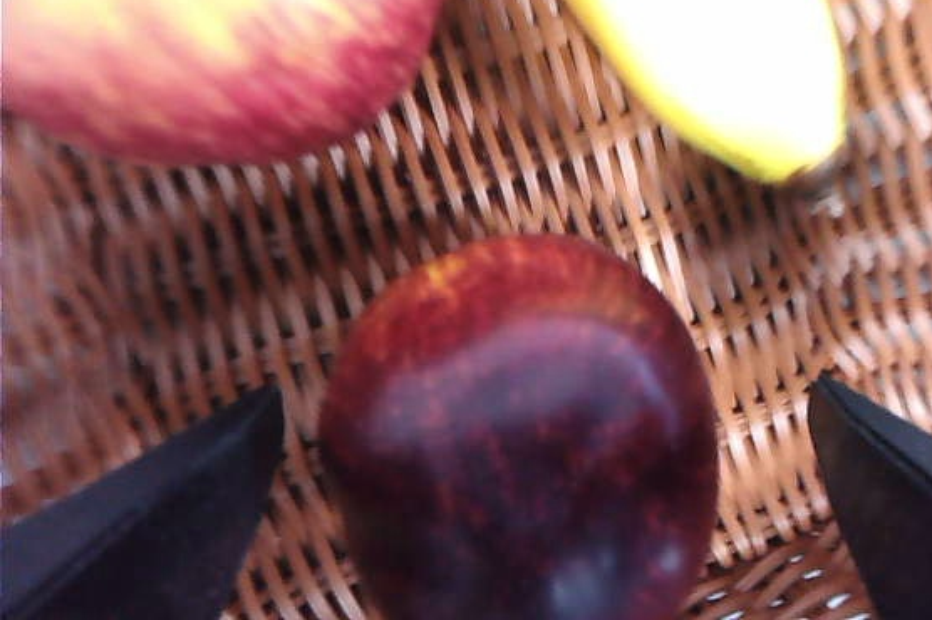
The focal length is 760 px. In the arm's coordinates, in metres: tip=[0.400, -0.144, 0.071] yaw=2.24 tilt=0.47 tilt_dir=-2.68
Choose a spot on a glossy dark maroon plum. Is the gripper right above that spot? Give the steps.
Glossy dark maroon plum: pixel (522, 428)
Where the gripper would land: (555, 401)
Error right in the image: about -0.007 m
Error up in the image: about 0.001 m
Image right, in the arm's axes = (cos(yaw), sin(yaw)) = (cos(2.24), sin(2.24)) = (-0.620, 0.784)
Image up, in the arm's axes = (-sin(yaw), cos(yaw)) = (-0.784, -0.620)
Move = error right * image right + error up * image up = -0.007 * (-0.620, 0.784) + 0.001 * (-0.784, -0.620) = (0.004, -0.006) m
Goal = tip + move = (0.400, -0.144) + (0.004, -0.006) = (0.404, -0.150) m
Distance to move = sqrt(0.004^2 + (-0.006)^2) = 0.007 m
Lined up (within 0.02 m)? 0.007 < 0.02, so yes
